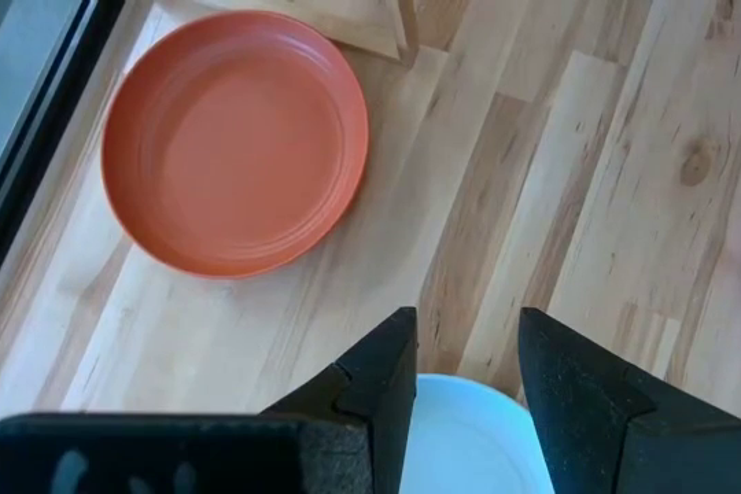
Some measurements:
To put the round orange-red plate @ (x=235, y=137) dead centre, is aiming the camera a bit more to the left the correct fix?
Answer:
Yes
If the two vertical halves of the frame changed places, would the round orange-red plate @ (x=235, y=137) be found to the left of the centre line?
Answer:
No
